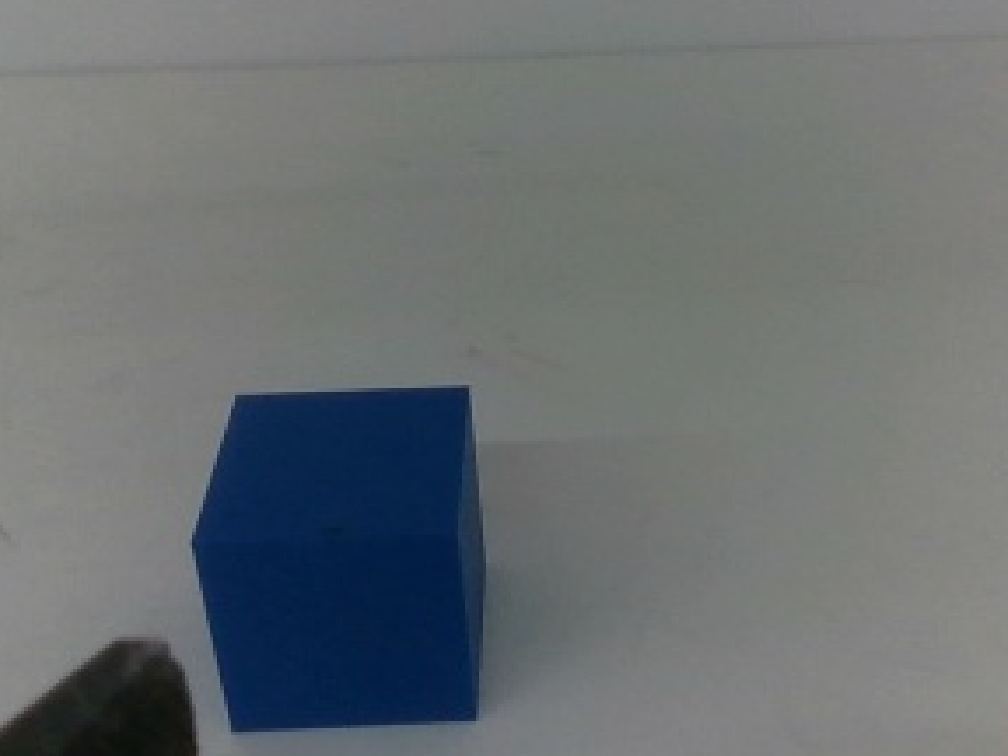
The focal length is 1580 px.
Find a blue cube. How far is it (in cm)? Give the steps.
Location: (344, 558)
Endpoints: (331, 394), (347, 726)
Apparent size = sqrt((347 - 331)^2 + (726 - 394)^2) = 332 px
Actual size ≈ 6.8 cm
Distance from the camera = focal length * actual size / apparent size = 1580 * 6.8 / 332 = 32.4 cm
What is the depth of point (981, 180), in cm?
52.7
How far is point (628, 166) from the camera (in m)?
0.546
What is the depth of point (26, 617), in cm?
35.5
